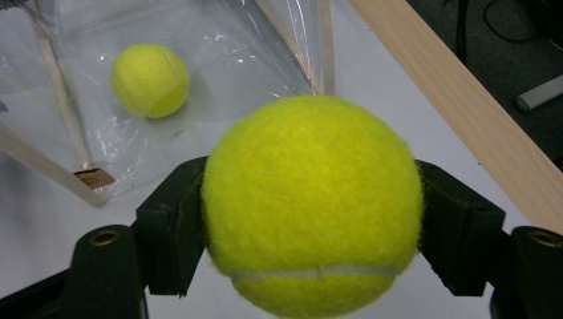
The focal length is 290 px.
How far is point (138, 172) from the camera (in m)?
0.271
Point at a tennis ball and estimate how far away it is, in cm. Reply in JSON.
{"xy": [311, 188], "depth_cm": 6.7}
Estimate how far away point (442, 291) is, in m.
0.252
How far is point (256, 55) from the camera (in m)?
0.330
